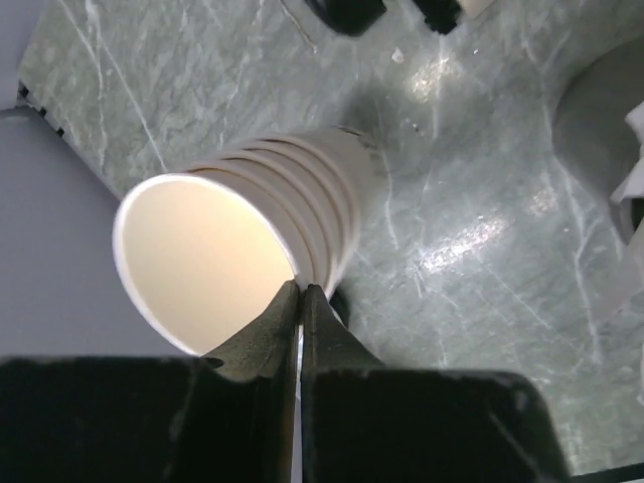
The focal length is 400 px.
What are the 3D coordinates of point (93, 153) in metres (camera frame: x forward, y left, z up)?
(0.441, 0.257, 0.102)

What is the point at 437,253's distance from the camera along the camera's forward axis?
0.352 meters

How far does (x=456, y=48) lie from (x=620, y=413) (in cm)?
35.1

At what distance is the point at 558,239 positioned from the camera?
314 millimetres

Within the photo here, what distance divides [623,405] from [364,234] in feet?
0.914

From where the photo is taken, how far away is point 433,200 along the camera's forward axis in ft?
1.098

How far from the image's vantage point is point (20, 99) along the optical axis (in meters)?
0.452

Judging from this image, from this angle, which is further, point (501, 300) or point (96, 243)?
point (96, 243)

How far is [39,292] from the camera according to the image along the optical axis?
14.79 inches

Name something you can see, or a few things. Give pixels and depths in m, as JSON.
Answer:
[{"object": "takeout coffee cup", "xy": [211, 252], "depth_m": 0.193}]

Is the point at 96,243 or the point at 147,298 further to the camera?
the point at 96,243

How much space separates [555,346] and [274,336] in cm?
34.9

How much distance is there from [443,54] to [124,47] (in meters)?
0.296

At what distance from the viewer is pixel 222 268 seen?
195mm

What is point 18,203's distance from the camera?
1.329 ft

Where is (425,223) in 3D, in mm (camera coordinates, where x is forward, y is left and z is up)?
(345, -91, 18)

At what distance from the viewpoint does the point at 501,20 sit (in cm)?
26.9

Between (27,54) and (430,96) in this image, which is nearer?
(430,96)
